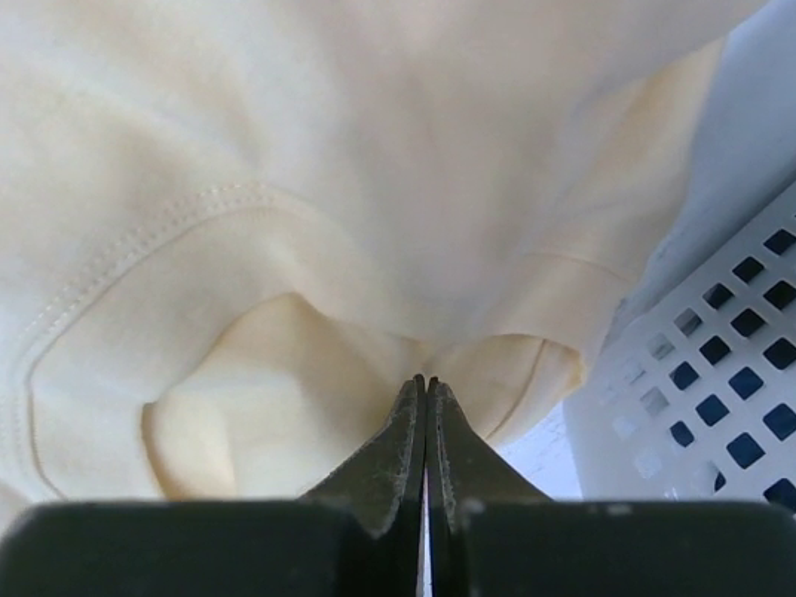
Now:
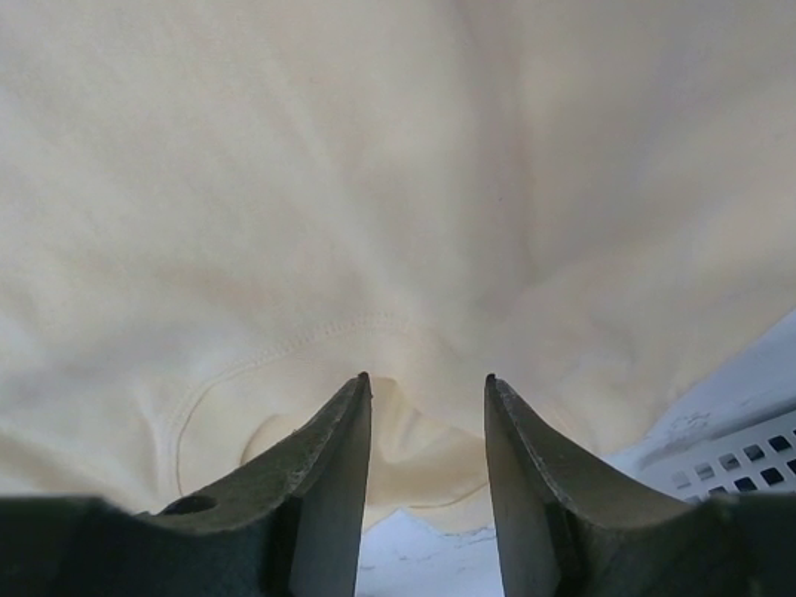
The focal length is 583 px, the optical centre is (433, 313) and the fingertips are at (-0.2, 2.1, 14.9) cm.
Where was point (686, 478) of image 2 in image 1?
[640, 365]
